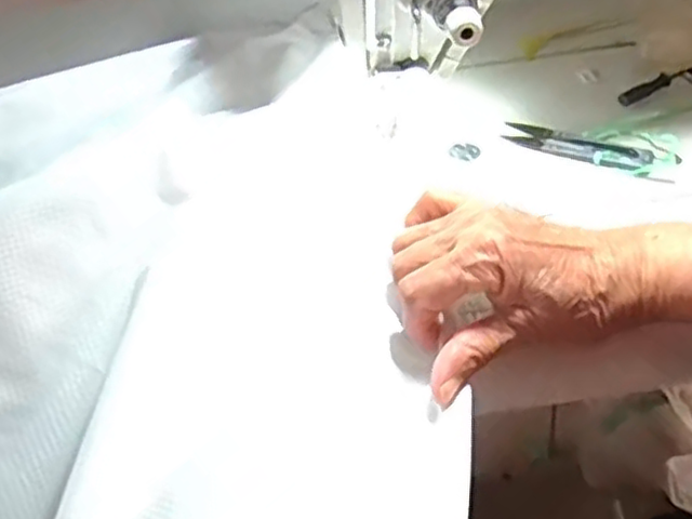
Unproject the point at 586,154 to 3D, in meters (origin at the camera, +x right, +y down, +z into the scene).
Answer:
(0.154, -0.067, 0.467)

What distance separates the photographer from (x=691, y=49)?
495mm

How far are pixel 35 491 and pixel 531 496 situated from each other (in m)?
0.733

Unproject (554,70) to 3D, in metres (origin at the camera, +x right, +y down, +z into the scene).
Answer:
(0.155, -0.141, 0.545)

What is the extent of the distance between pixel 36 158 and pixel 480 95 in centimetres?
30.7

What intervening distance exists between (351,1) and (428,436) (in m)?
0.228

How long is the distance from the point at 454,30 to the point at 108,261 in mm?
201

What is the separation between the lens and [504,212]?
347 mm

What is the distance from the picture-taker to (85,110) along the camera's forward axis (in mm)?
480

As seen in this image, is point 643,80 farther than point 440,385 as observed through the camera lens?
Yes

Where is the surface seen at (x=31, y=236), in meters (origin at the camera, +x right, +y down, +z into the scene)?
(-0.136, -0.010, 0.315)

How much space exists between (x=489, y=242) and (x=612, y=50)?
29.0 cm

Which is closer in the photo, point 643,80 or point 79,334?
point 79,334

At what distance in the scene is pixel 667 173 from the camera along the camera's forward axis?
44.9cm

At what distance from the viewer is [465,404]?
33.1 cm

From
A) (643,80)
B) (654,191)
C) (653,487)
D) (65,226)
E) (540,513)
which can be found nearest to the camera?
(65,226)

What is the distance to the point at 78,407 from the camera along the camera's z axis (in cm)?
33.3

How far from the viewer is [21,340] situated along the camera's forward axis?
319 mm

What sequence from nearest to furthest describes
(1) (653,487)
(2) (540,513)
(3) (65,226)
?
1. (3) (65,226)
2. (1) (653,487)
3. (2) (540,513)

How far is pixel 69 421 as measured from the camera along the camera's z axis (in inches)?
13.11

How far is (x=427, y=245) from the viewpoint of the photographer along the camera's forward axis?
1.171 feet

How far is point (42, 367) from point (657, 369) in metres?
0.304

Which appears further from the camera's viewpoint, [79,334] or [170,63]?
[170,63]
